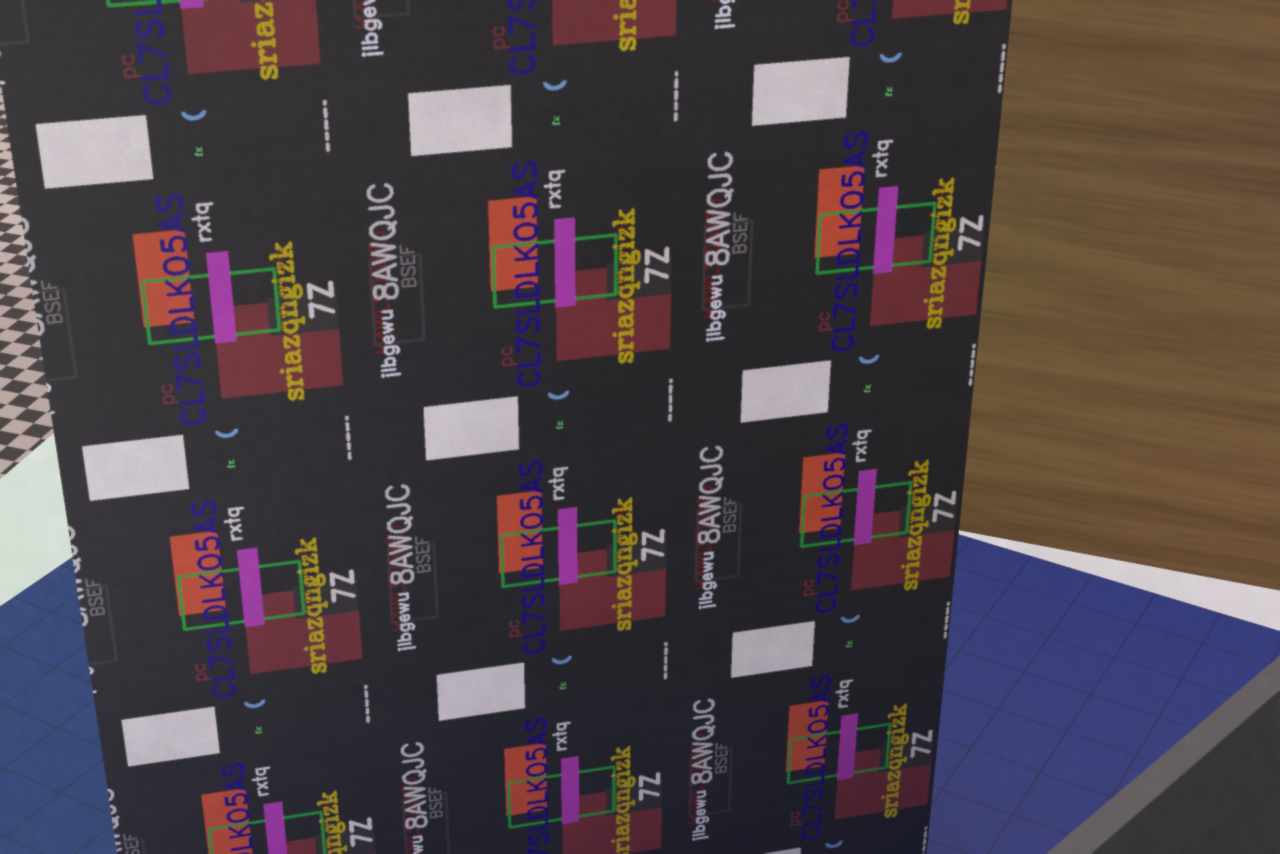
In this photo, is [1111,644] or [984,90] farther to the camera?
[1111,644]

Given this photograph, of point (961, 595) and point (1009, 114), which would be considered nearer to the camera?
point (961, 595)

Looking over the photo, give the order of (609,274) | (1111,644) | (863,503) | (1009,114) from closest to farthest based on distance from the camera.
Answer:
(609,274) → (863,503) → (1111,644) → (1009,114)

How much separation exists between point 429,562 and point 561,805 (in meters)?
0.08

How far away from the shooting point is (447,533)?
1.517 ft

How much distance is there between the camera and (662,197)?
0.43 meters

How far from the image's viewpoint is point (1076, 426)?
0.98 meters

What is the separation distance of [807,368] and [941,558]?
0.07 metres

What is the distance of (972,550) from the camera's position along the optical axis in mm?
713

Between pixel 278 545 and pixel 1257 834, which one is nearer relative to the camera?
pixel 1257 834

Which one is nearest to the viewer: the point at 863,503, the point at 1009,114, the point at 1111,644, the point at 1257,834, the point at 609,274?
the point at 1257,834

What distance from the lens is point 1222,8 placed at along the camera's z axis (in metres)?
0.87

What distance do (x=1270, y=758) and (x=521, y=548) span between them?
16.9cm

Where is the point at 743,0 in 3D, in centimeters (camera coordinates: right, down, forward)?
(2.0, -8.4, 41.8)

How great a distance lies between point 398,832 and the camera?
50.1 centimetres

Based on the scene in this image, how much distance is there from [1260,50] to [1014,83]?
0.10m

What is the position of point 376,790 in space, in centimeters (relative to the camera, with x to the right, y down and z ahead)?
(-6.1, 8.4, 49.3)

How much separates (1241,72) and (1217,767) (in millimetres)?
581

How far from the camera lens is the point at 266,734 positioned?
0.48 meters

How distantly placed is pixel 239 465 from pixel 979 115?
17.1cm

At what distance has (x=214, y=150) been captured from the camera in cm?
40.6

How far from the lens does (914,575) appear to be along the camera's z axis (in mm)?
501

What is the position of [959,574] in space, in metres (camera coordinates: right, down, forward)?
(0.105, 0.049, 0.700)
